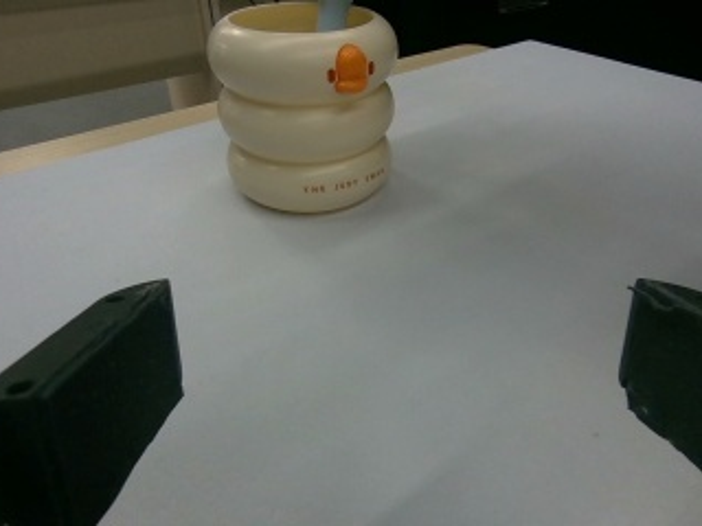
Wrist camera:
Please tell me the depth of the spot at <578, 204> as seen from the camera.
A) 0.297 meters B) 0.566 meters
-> A
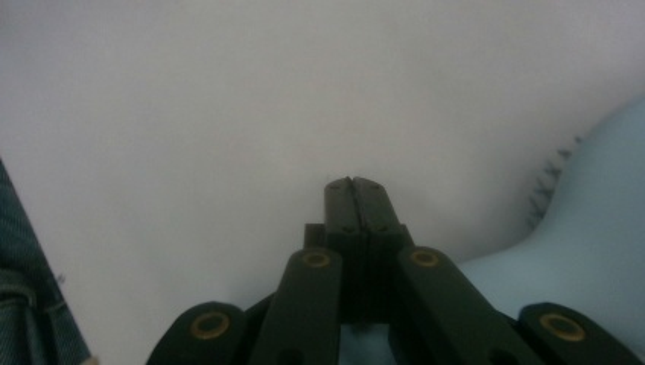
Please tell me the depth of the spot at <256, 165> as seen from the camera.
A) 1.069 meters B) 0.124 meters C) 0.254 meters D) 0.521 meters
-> B
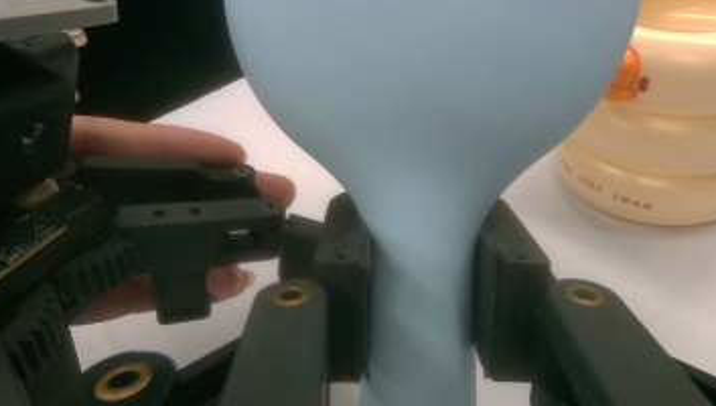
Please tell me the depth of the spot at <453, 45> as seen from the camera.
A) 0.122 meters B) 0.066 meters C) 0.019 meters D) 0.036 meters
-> B
